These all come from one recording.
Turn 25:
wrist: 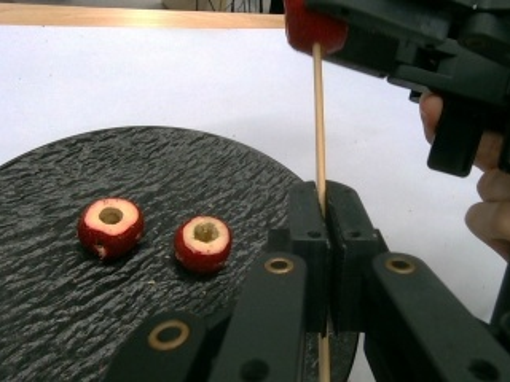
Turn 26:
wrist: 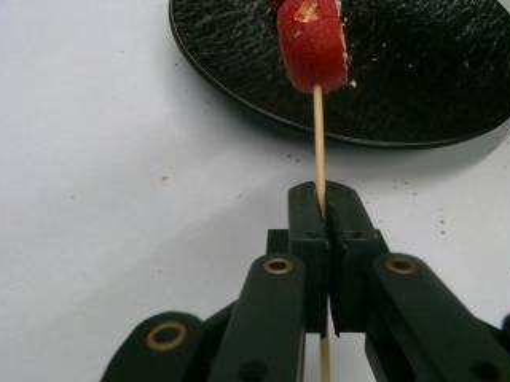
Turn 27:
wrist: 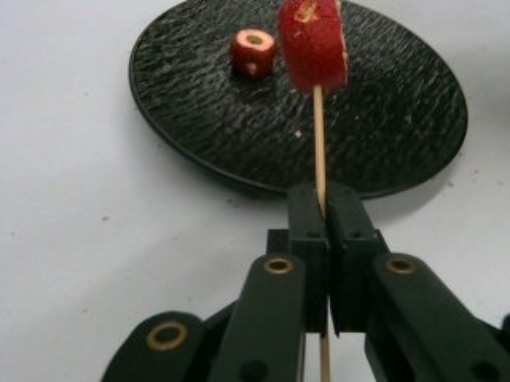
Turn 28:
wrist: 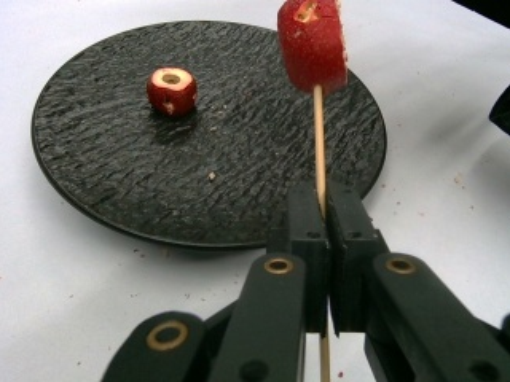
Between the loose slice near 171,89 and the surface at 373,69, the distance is 18.9 cm.
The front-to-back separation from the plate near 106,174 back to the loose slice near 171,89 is 3.1 cm.
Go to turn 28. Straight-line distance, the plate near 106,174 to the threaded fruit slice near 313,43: 13.4 cm.
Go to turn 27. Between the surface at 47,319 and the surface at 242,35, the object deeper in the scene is the surface at 242,35.
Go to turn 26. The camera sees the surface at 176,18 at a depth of 18.4 cm.
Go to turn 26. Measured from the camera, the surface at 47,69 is 19.3 cm away.
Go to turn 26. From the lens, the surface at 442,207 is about 15.3 cm away.
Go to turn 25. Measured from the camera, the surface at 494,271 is 25.3 cm away.
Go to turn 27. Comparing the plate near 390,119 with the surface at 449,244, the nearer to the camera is the surface at 449,244.
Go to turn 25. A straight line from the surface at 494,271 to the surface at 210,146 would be 23.7 cm long.
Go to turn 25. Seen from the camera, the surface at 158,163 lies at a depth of 23.4 cm.
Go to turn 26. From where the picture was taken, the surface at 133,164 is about 16.1 cm away.
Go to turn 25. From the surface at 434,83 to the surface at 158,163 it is 17.0 cm.
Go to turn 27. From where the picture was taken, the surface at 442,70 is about 22.8 cm away.
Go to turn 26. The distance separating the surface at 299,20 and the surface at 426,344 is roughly 7.8 cm.
